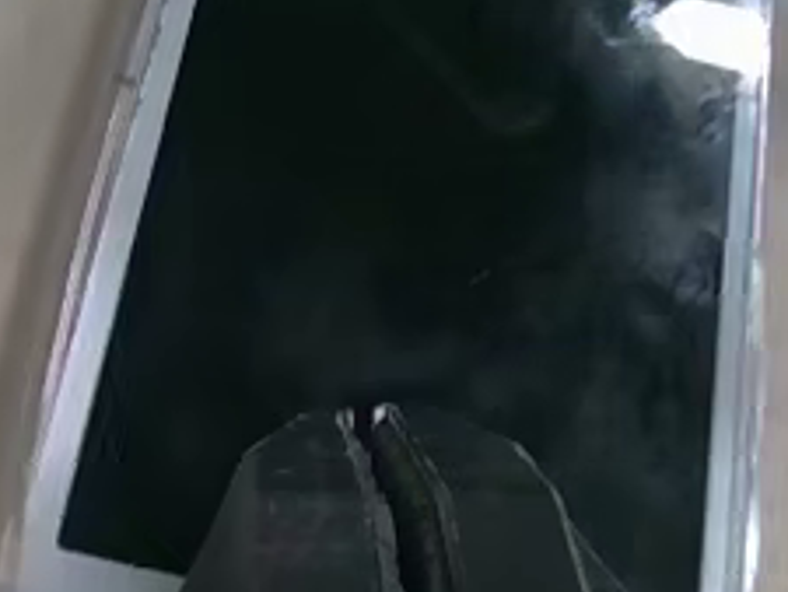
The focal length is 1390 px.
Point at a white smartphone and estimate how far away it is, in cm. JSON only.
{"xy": [439, 152], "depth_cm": 11.6}
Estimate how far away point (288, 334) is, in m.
0.109
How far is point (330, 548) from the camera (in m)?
0.075
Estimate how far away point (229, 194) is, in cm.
11.2
